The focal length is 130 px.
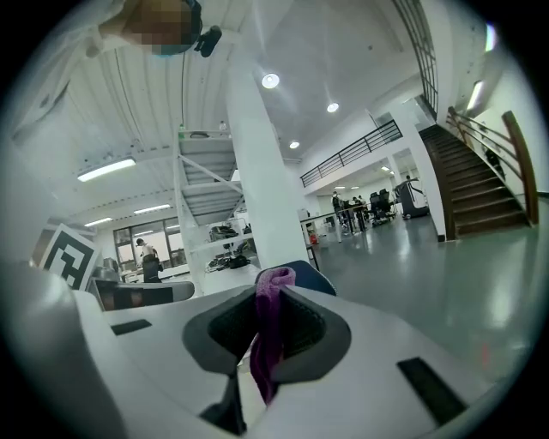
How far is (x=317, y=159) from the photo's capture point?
6129 mm

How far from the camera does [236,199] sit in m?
1.40

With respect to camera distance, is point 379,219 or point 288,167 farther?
point 288,167

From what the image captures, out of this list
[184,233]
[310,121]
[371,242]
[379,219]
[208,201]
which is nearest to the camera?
[184,233]

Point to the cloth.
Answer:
(268, 330)

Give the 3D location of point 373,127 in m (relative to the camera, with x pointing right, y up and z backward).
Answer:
(3.959, 3.693, -3.574)

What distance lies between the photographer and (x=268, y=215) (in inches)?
28.13

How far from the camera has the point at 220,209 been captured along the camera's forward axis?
162.8 centimetres

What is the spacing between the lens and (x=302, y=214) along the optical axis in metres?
2.45

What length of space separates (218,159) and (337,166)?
580.3cm

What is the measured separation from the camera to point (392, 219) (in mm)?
3190

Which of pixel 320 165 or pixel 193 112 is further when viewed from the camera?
pixel 320 165

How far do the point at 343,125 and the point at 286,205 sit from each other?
640.5cm

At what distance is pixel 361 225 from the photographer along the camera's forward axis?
10.314 feet

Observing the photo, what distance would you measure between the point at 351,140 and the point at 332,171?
163.7cm

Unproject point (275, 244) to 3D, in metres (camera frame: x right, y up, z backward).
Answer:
(0.023, -0.126, -0.712)

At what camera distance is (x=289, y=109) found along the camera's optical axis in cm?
373.3

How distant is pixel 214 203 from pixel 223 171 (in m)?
0.43
